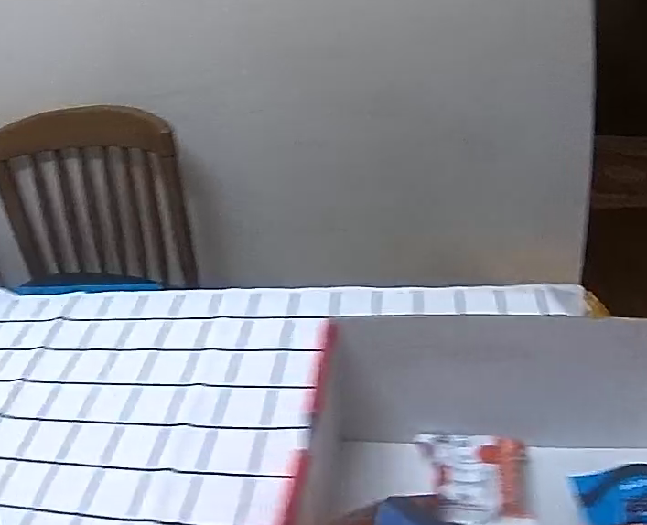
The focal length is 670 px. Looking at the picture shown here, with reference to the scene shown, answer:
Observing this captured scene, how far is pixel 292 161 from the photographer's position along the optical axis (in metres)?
1.283

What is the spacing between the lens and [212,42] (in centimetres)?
117.2

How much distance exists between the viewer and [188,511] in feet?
1.384

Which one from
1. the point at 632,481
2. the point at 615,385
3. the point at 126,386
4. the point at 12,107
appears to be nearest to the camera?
the point at 632,481

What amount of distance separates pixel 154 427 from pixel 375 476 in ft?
0.576

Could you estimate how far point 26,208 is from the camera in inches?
52.29

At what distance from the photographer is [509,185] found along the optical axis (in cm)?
129.5

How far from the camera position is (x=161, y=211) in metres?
1.243

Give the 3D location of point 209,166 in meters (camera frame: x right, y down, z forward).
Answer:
(-0.215, -0.185, 1.293)

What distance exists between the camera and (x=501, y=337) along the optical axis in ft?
1.344

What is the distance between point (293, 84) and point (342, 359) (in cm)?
87.0

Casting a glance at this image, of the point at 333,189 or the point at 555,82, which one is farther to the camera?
the point at 333,189

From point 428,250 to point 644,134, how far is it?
198.3 centimetres

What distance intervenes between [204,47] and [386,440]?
915 mm

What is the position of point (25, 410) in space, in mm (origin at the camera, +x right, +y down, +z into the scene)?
(-248, 122, 521)

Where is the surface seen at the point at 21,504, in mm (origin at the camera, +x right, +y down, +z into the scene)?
(-212, 172, 429)

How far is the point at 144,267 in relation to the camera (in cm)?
131.8

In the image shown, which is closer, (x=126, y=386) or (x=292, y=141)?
(x=126, y=386)

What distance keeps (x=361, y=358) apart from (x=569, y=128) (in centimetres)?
97.3

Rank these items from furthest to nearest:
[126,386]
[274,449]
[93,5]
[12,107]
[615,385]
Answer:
[12,107], [93,5], [126,386], [274,449], [615,385]

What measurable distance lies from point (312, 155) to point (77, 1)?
522 millimetres

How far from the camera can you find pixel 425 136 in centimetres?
125.3
